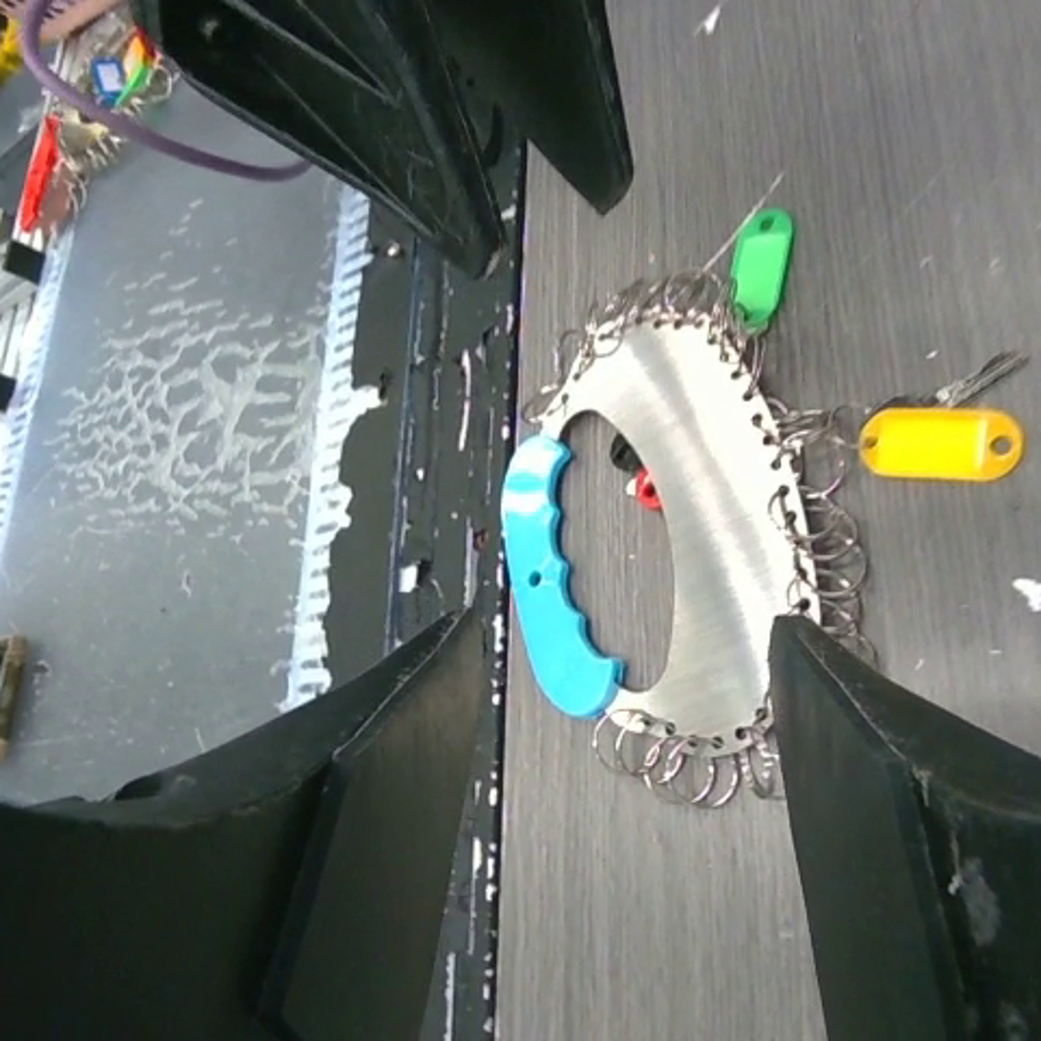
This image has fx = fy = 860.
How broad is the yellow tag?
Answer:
22 mm
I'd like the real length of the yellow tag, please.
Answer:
49 mm
